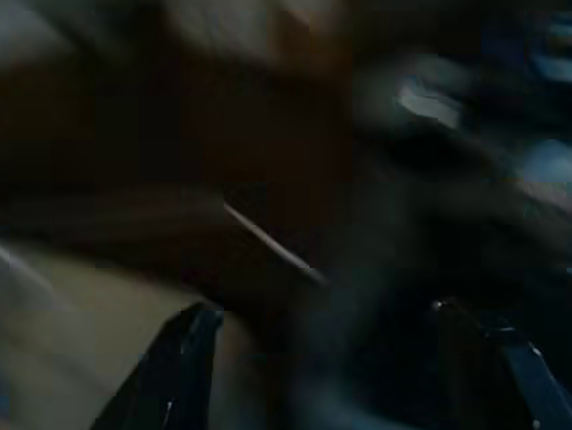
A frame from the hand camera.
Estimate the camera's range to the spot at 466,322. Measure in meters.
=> Approximately 0.094 meters.
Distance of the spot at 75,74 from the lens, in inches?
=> I'd say 33.7 inches.
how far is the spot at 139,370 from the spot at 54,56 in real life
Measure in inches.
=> It's about 36.6 inches.
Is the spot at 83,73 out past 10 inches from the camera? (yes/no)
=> yes
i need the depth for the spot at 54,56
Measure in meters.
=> The camera is 0.891 meters from the spot at 54,56.
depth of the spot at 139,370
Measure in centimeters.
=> Close to 8.3 centimeters.
